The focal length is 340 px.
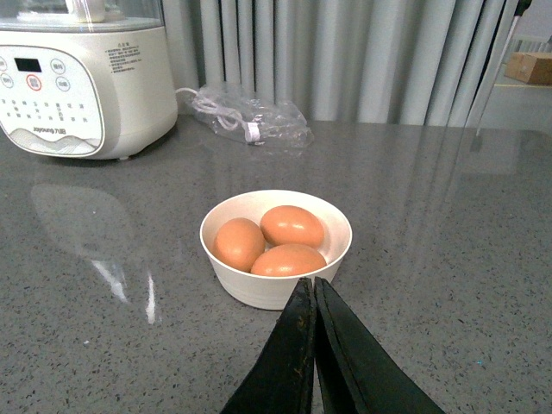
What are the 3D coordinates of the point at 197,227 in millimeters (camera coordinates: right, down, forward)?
(-81, 16, 351)

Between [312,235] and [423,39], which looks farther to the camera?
[423,39]

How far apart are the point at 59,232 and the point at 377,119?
0.566m

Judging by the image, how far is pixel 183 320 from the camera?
249 millimetres

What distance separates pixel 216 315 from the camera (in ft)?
0.834

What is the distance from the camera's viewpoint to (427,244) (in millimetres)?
333

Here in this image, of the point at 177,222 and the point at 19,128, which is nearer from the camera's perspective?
the point at 177,222

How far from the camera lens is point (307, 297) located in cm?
8.8

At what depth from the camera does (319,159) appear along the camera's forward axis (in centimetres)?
51.2

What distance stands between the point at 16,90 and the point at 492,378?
0.548 meters

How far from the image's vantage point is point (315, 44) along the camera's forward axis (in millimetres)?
625

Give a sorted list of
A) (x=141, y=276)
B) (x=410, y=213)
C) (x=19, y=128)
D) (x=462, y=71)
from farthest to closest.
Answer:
(x=462, y=71) > (x=19, y=128) > (x=410, y=213) > (x=141, y=276)

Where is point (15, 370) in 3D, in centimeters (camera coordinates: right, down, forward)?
(-16.5, 10.0, 21.4)

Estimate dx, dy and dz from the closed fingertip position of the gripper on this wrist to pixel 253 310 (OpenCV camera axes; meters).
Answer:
(-0.026, 0.052, 0.159)

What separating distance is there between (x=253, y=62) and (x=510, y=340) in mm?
574

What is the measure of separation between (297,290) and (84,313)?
0.226m

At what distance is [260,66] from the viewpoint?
2.066ft

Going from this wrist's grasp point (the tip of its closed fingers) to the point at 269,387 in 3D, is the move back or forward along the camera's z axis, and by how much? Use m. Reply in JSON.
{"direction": "back", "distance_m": 0.040}

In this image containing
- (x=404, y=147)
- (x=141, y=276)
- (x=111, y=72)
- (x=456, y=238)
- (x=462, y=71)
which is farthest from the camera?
(x=462, y=71)

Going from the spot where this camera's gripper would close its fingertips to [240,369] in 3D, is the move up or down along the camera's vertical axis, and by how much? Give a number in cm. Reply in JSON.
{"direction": "down", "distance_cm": 7.8}

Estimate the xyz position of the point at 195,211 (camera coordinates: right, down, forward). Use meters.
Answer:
(-0.089, 0.001, 0.377)

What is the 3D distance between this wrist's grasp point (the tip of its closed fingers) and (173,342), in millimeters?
168

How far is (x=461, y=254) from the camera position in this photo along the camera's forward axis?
320 mm

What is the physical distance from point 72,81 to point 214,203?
0.217 metres

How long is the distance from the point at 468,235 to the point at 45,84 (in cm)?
50.0

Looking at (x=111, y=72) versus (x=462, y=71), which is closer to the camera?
(x=111, y=72)

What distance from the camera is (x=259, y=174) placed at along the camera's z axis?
46.1 cm
